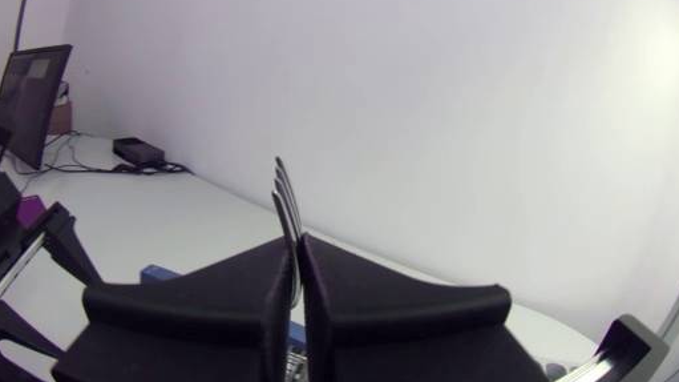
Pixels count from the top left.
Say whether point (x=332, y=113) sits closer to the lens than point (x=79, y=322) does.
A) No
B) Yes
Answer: A
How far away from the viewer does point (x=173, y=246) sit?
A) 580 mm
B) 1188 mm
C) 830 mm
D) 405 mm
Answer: A
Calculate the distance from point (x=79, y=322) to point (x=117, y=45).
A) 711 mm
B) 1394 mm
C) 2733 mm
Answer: B
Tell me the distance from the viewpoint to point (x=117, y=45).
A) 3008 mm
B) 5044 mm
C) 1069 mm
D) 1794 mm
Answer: C
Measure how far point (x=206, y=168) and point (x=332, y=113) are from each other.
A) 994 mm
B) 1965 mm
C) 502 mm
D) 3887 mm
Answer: C
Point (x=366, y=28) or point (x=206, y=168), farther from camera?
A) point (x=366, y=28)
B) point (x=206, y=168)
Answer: B
